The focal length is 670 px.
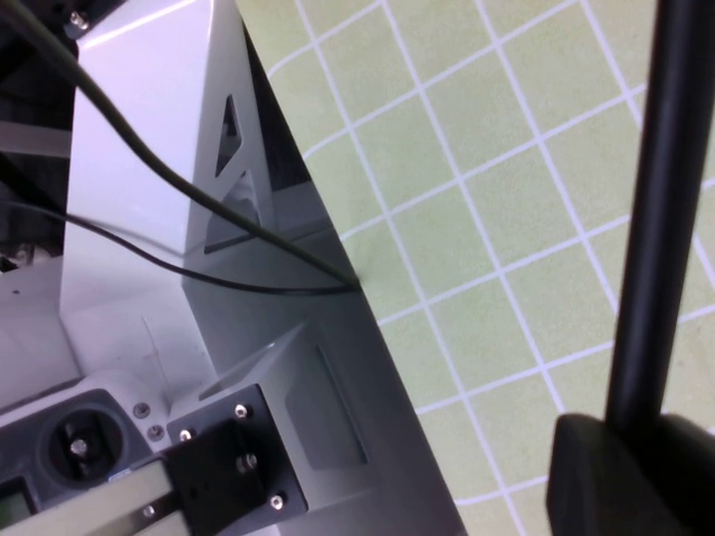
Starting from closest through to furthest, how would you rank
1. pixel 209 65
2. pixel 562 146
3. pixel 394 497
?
pixel 562 146, pixel 209 65, pixel 394 497

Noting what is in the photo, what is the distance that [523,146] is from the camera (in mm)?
304

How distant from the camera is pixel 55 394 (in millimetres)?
457

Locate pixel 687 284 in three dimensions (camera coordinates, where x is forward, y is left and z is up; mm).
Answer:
(283, -142, -3)

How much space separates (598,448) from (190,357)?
1.469ft

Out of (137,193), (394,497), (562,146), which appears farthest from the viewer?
(394,497)

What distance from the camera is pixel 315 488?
1.256ft

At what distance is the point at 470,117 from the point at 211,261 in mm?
279

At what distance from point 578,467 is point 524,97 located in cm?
23.5

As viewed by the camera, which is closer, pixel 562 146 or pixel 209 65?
pixel 562 146

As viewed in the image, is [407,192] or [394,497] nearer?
[407,192]

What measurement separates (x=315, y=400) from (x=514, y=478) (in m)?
0.20

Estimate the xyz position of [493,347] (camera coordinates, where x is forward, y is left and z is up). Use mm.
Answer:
(319, -69, -34)

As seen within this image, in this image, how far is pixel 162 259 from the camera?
0.49 m

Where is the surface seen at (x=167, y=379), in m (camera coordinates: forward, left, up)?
(0.527, 0.141, -0.081)

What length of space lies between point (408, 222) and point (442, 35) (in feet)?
0.29

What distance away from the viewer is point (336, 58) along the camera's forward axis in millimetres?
333

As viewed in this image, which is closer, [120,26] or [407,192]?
[407,192]

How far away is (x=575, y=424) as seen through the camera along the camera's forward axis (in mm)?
109

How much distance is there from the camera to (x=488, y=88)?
0.31m

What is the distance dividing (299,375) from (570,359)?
21.3 cm

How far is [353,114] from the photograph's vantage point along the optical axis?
0.33m

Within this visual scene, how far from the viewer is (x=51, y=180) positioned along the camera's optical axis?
144.0 cm
